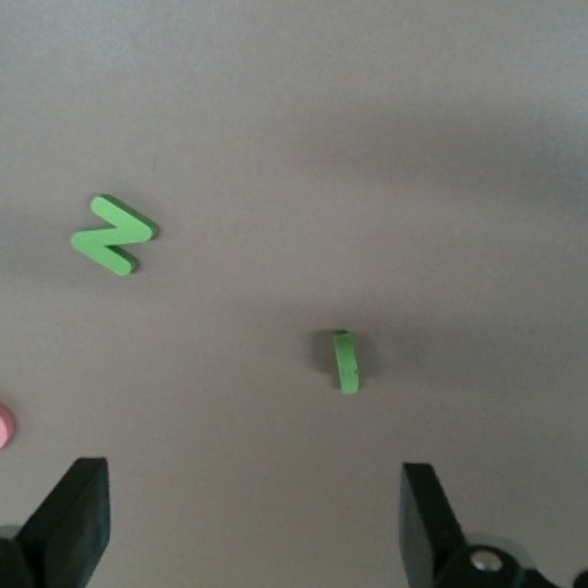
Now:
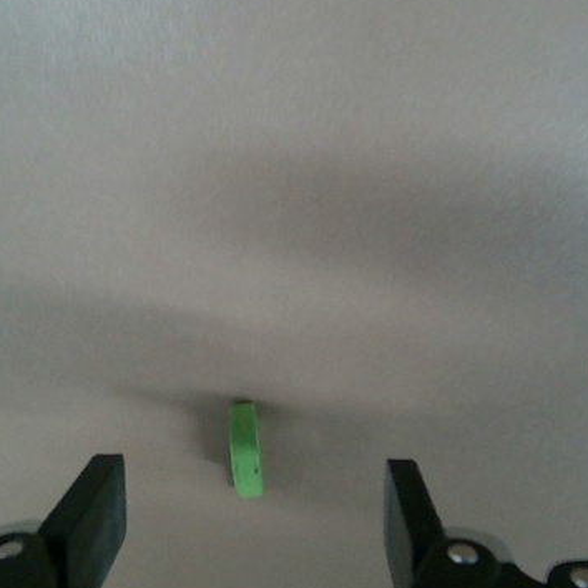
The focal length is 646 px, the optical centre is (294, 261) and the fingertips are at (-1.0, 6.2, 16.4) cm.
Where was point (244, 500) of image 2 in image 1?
[346, 397]
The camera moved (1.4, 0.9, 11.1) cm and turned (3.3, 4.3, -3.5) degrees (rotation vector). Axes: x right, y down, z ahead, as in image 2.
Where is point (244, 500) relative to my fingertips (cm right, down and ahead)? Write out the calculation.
Match in image 1: (346, 397)
Lens distortion: small
Corrected for the turn = (346, 397) rotated by (-3.3, -4.3, 3.5) degrees = (288, 437)
Shift in y = 437 − 500 = -63 px
Pixels from centre = 437 − 261 = 176 px
Depth = (focal length × move down − pixels from centre × move ahead) / shift = (646 × 0.9 − 176 × 11.1) / (-63) = (581.4 − 1953.6) / (-63) = -1372.2 / (-63) = 21.8 cm
Right of the camera = (x − centre x) × depth / focal length = (244 − 294) × 21.8 / 646 = -1.7 cm
Down from the camera = (y − centre y) × depth / focal length = (500 − 261) × 21.8 / 646 = 8.1 cm
From the fingertips = (right, down, depth) − fingertips = (-1.7, 8.1, 21.8) − (-1.0, 6.2, 16.4) = (-0.7, 1.9, 5.4) cm
Between the fingers? no
